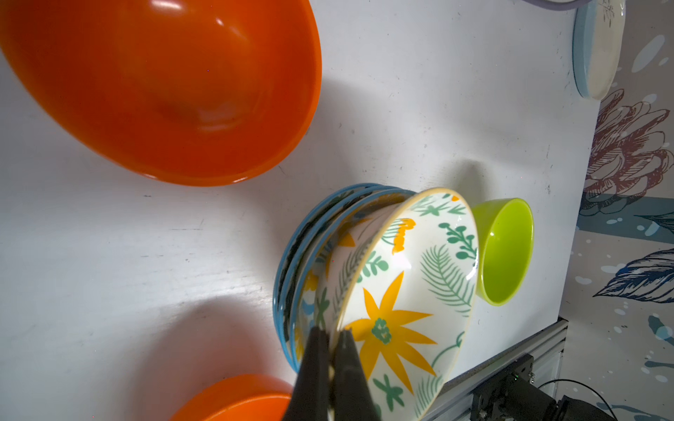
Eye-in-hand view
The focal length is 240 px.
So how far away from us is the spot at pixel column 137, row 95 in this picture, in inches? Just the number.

4.7

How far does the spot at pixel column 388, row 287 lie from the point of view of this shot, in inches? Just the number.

6.7

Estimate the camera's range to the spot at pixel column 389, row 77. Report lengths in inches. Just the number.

8.5

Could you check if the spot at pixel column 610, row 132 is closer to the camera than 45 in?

yes

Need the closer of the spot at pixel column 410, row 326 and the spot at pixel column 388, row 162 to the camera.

spot at pixel column 410, row 326

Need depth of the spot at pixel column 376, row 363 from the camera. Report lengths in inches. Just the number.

5.8

